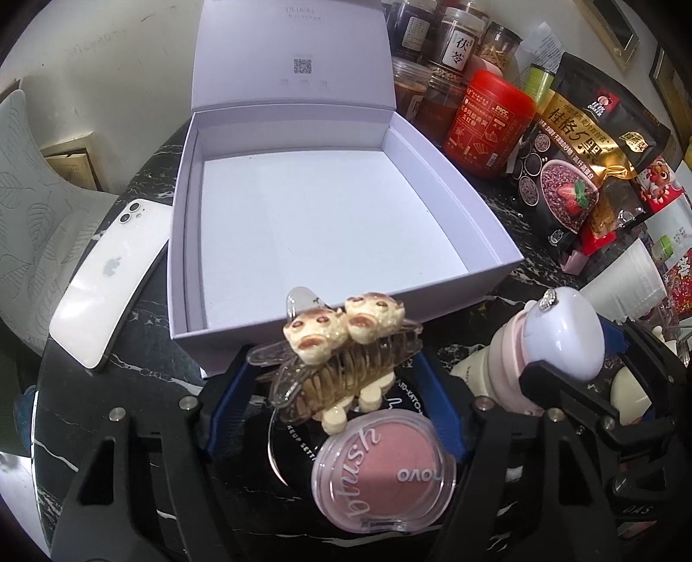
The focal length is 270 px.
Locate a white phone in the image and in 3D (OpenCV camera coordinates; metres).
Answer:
(108, 281), at (-0.166, 0.003, 0.140)

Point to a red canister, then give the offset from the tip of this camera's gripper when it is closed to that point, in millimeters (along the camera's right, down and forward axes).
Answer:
(489,125), offset (200, -235, 135)

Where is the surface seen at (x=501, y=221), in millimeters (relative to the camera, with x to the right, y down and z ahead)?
(207, -70, 284)

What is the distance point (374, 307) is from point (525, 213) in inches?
14.21

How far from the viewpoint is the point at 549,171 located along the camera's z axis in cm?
25.0

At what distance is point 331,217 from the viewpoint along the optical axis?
8.58 inches

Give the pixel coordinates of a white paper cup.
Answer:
(627, 281)

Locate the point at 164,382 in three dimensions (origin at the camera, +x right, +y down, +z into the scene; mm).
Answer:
(-103, 63, 125)

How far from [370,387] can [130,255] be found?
0.19 m

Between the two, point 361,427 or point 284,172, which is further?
point 284,172

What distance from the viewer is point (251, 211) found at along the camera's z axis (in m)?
0.20

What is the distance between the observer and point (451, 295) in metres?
0.16

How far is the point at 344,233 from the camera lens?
0.21 metres

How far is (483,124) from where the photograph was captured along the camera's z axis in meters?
0.27

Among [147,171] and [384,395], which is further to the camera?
[147,171]

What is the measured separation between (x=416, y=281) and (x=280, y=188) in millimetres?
142

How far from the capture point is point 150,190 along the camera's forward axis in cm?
20.2

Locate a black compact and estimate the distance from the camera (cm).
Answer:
(294, 450), 7.9 cm

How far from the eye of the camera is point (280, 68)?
0.665ft

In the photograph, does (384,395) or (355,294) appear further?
(355,294)

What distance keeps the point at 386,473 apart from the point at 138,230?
0.23m

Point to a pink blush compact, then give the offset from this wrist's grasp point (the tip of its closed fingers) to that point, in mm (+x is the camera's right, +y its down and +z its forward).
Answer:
(383, 471), offset (16, 32, -58)
